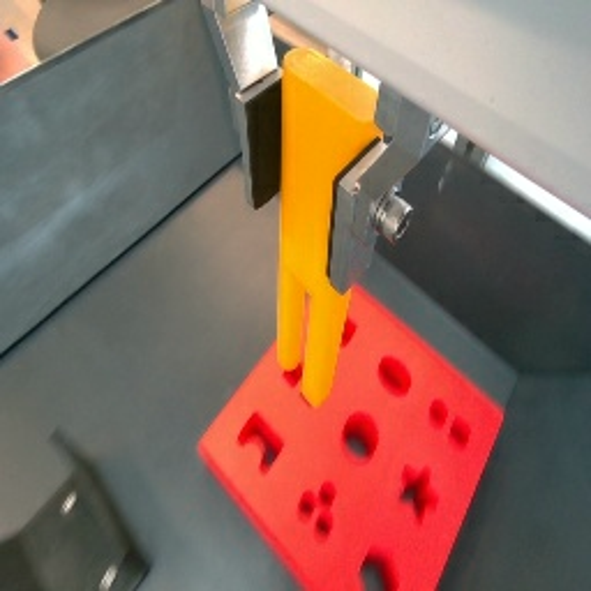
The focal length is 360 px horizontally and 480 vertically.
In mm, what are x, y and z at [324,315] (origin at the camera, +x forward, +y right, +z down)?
(180, 18, 7)

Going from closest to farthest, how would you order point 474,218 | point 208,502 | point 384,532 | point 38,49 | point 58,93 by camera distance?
point 384,532 → point 208,502 → point 474,218 → point 58,93 → point 38,49

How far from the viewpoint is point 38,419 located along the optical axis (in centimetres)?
42.1

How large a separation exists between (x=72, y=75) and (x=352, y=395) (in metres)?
0.493

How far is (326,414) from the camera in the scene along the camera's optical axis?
377mm

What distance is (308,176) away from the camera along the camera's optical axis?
14.3cm

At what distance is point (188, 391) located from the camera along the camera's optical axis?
43.9 cm

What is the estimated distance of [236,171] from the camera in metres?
0.609

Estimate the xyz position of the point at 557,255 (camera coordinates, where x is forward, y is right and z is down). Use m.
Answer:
(0.380, 0.287, -0.032)

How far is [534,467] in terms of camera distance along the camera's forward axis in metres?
0.361

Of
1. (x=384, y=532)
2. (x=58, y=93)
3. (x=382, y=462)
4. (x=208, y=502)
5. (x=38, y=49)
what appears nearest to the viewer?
(x=384, y=532)

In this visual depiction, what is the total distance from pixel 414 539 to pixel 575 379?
0.238m

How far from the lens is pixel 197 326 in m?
0.479

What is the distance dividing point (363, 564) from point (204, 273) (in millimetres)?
338

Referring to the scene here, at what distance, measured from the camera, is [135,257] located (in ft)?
1.731

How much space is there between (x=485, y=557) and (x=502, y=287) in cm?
22.6

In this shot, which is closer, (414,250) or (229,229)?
(414,250)

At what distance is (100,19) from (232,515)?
57.89 inches

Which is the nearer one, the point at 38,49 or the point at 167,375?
the point at 167,375

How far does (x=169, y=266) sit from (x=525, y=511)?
47.5cm

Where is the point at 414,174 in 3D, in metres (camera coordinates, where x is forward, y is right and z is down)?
(0.453, 0.159, -0.115)

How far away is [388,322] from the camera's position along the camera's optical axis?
1.402ft

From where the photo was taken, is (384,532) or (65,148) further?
(65,148)
